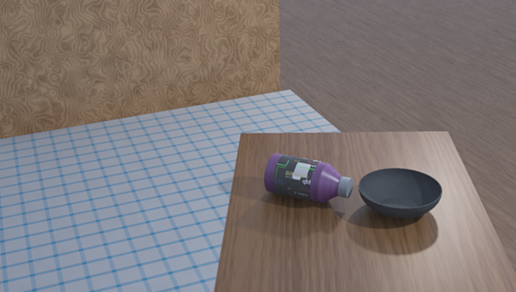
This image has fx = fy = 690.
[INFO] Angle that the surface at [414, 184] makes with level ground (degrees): 47
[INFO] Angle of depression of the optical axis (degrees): 26
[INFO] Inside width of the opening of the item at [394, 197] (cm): 12
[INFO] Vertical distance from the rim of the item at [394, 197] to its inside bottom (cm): 3
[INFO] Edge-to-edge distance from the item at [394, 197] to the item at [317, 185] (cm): 1
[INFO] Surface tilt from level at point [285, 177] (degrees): 66
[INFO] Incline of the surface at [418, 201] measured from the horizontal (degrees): 27
